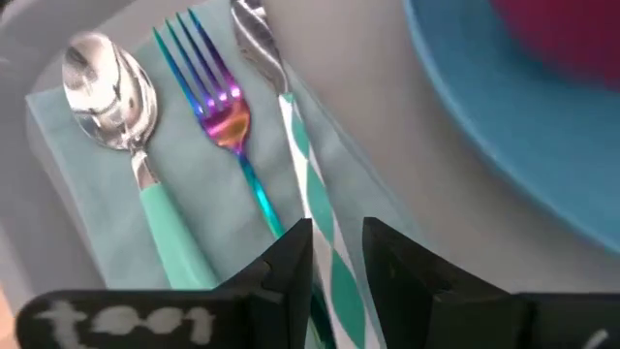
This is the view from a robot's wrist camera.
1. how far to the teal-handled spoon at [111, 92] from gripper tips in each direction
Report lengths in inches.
4.1 left, 1.7 up and 2.1 forward
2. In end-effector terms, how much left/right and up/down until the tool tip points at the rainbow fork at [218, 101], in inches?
2.1 left and 1.5 up
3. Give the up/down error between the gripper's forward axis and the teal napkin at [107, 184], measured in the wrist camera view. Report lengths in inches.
0.1 up
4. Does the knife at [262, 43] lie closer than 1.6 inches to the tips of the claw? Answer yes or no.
No.
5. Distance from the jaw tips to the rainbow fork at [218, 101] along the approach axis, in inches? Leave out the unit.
2.0
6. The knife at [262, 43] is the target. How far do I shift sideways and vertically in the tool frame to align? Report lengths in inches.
1.3 left and 2.5 up
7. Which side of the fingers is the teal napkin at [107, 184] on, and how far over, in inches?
4.2 left
